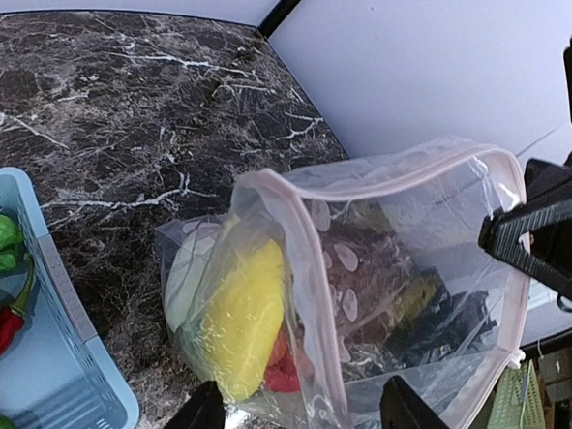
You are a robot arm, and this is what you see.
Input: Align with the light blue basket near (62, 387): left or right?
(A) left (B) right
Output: (A)
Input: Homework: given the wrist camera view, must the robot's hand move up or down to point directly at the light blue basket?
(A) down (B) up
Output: (A)
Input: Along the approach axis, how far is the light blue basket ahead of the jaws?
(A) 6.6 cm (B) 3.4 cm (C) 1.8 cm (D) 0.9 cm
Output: (A)
